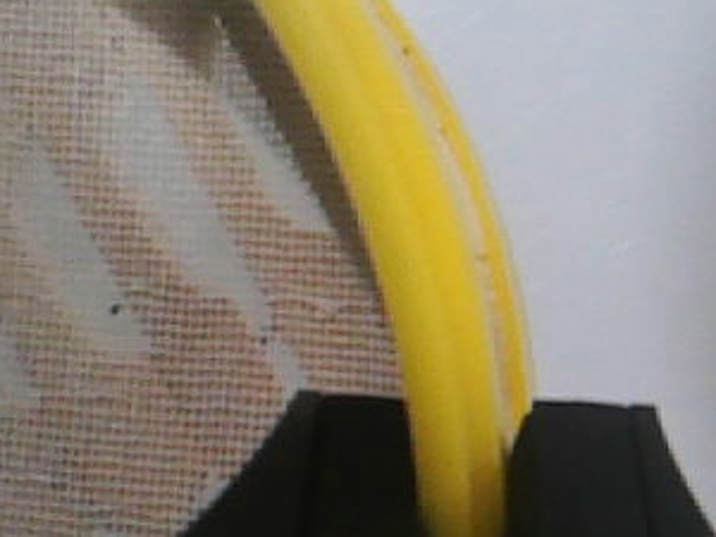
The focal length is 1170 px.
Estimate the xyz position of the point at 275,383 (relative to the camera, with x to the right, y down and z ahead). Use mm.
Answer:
(-11, 15, 154)

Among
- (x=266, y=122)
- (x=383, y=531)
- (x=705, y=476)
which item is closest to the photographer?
(x=383, y=531)

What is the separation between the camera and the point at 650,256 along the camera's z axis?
0.723ft

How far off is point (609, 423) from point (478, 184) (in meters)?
0.116

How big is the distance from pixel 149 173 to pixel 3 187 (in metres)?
0.023

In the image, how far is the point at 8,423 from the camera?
6.73 inches

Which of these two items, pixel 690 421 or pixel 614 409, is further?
pixel 690 421

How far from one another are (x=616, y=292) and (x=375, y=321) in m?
0.089

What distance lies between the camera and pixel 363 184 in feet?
0.330

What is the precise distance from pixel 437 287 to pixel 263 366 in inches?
2.34

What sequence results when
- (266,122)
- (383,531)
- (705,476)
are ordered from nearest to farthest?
(383,531) → (266,122) → (705,476)

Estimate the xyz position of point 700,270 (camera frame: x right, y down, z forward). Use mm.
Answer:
(66, 1, 220)

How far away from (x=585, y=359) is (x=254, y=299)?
87 mm

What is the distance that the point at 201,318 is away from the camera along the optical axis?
15.9 centimetres

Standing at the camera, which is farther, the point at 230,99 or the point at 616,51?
the point at 616,51

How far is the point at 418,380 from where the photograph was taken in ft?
0.328

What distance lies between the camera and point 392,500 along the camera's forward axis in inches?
3.82

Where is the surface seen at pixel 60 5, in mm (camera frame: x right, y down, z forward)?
(-40, -36, 162)

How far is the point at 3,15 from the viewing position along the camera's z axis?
0.542 feet

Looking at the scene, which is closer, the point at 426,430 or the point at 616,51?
the point at 426,430

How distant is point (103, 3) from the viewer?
0.160 meters

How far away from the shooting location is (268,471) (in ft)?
0.324

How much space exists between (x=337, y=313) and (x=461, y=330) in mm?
48
